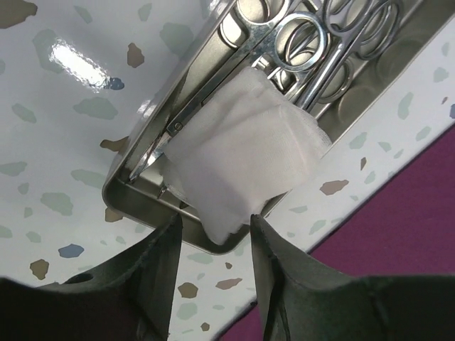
Say someone nudges the scissors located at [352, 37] straight toward the middle of the picture. Would it slide right or left?
=> left
If the scissors were removed, would the number of items to the left of the gripper, from the camera's view, go down?
=> no
As a diptych made by cutting this image in two, which panel omits the part of the metal tray located at [135, 200], right or left?
=> right
